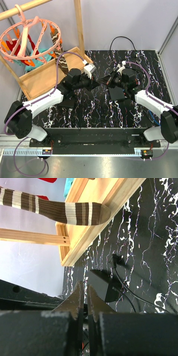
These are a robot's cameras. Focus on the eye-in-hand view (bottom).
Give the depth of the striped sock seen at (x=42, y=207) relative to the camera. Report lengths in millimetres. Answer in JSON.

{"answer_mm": 295}

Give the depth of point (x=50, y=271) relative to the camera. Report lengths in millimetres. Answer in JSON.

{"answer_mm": 772}

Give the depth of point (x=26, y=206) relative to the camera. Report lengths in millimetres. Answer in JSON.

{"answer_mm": 279}

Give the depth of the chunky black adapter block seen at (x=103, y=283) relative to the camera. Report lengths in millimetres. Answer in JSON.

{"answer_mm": 391}

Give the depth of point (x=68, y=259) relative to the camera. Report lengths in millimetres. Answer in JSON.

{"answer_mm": 585}

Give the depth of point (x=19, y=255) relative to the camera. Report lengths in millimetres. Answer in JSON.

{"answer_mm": 683}

